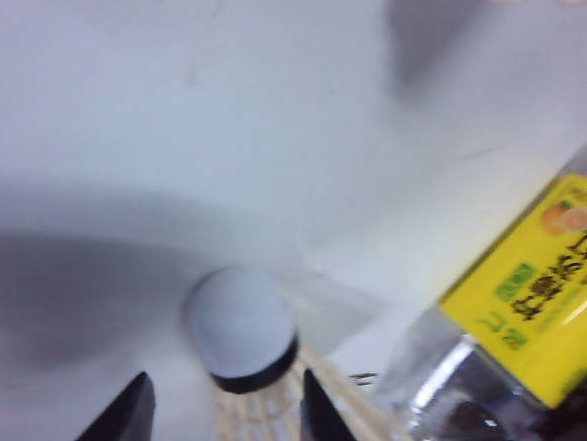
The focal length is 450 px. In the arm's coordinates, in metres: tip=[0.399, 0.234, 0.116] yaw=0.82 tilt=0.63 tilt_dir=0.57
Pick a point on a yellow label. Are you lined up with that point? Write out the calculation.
Yellow label: at (519, 300)
Spot straight below the gripper: (167, 277)
Error right in the picture: about 0.131 m
Error up in the picture: about -0.065 m
Picture right, in the arm's axes = (cos(yaw), sin(yaw)) = (cos(0.82), sin(0.82)) = (0.682, 0.731)
Picture up, in the arm's axes = (-sin(yaw), cos(yaw)) = (-0.731, 0.682)
Move = error right * picture right + error up * picture up = 0.131 * (0.682, 0.731) + (-0.065) * (-0.731, 0.682) = (0.137, 0.051) m
Goal = tip + move = (0.399, 0.234) + (0.137, 0.051) = (0.536, 0.285) m
Length of the move = sqrt(0.137^2 + 0.051^2) = 0.146 m
Lined up (within 0.02 m)? 0.146 >= 0.02, so no
